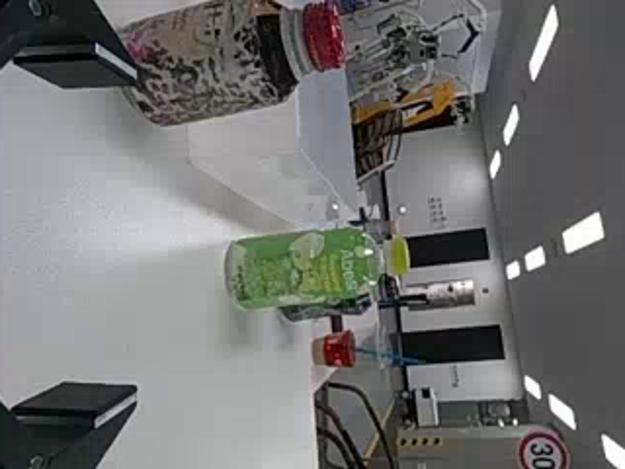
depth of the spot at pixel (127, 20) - 30.8 centimeters
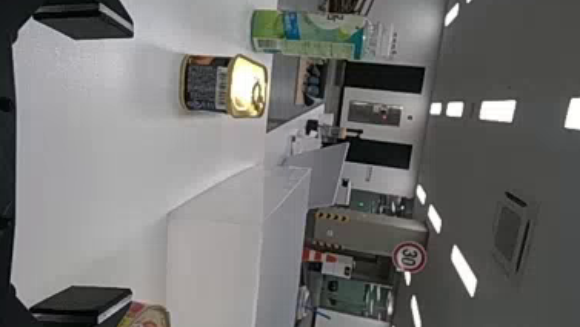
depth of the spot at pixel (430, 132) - 947.6 centimeters
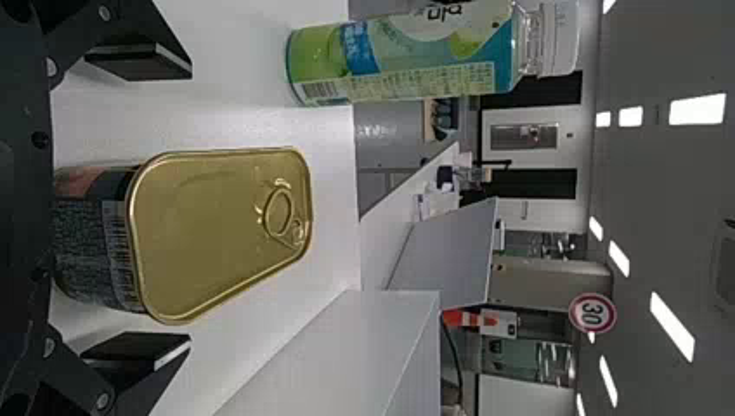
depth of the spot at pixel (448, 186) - 112.6 centimeters
